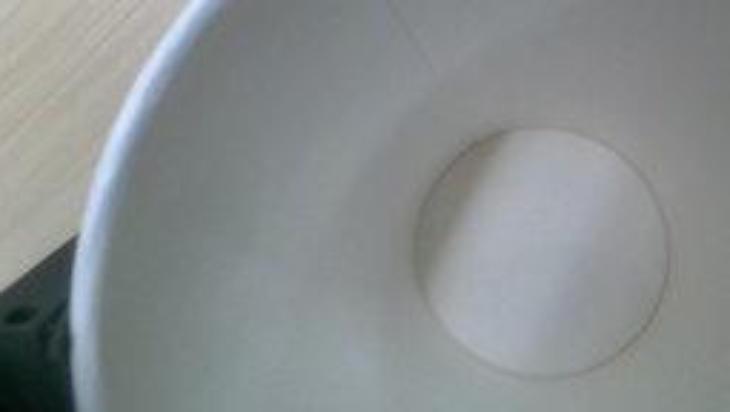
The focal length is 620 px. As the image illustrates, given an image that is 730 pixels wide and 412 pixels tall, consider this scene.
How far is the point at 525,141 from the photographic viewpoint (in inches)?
5.33

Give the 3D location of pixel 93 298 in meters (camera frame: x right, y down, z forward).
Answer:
(-0.024, 0.008, 0.060)

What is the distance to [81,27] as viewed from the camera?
197 mm

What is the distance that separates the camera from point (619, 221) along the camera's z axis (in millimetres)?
127

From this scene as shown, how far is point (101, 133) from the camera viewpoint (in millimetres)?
188

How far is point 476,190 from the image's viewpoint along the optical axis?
0.450ft

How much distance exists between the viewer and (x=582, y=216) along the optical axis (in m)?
0.130

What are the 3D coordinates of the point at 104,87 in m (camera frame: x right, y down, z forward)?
(-0.076, -0.035, 0.191)

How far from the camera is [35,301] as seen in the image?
0.064 meters

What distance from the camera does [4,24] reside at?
0.660 ft

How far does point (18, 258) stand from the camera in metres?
0.182

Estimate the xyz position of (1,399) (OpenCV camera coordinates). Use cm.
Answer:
(-3.3, 1.8, 6.4)

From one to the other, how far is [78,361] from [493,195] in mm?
95
